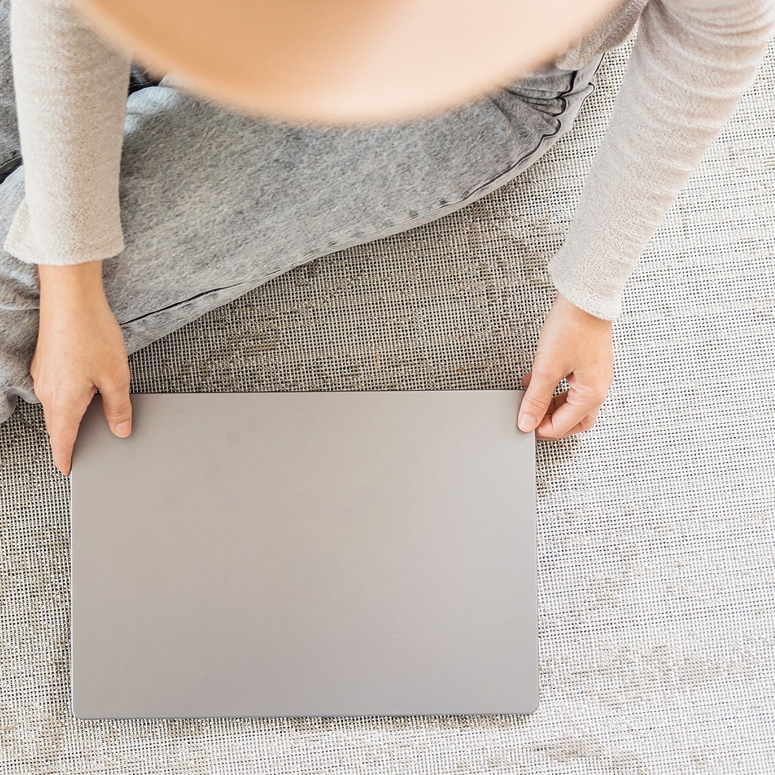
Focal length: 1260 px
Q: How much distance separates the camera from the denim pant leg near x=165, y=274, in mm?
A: 849
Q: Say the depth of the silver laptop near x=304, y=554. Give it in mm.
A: 890
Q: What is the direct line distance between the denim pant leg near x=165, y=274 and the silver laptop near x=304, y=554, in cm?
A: 21.9
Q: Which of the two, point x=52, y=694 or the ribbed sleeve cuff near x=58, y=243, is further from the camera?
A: point x=52, y=694
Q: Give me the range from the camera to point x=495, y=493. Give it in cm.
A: 90.1
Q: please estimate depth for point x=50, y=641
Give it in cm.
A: 90.9
